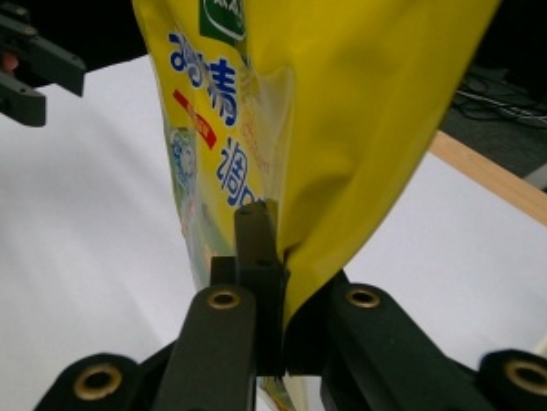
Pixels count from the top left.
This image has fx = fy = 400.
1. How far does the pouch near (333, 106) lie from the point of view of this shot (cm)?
6.6 centimeters.
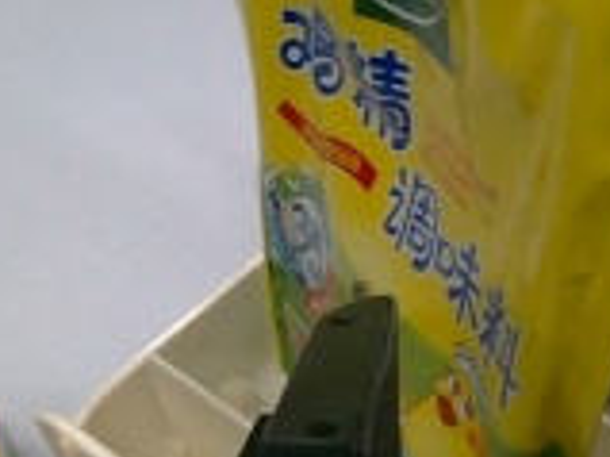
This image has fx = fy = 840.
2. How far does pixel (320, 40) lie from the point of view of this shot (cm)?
18.8 centimeters.
